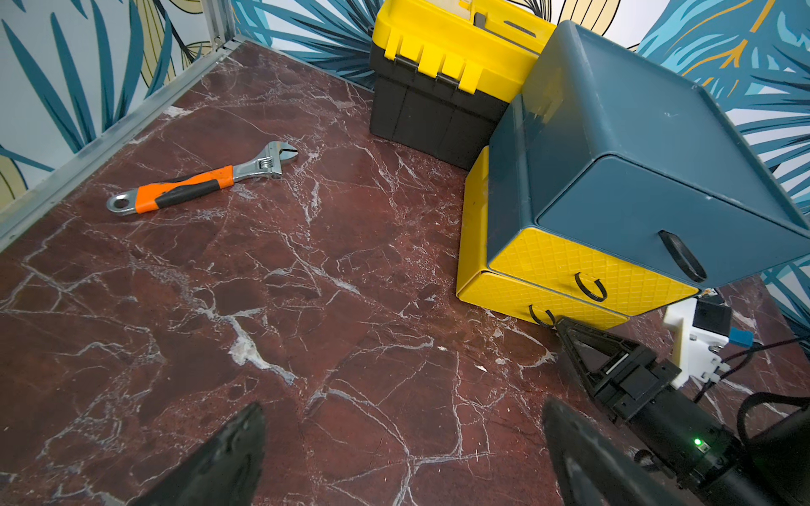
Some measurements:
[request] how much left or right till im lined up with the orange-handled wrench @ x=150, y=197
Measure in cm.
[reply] It comes to 26.7 centimeters to the left.
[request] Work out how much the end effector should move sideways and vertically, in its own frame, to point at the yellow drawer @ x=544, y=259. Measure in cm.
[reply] It's 13.2 centimeters to the right and 3.8 centimeters down.
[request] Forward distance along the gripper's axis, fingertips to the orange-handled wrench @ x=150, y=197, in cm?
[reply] It's 22.7 centimeters.
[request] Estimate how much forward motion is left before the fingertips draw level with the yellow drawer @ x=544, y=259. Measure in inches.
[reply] The yellow drawer @ x=544, y=259: 6.8 inches.
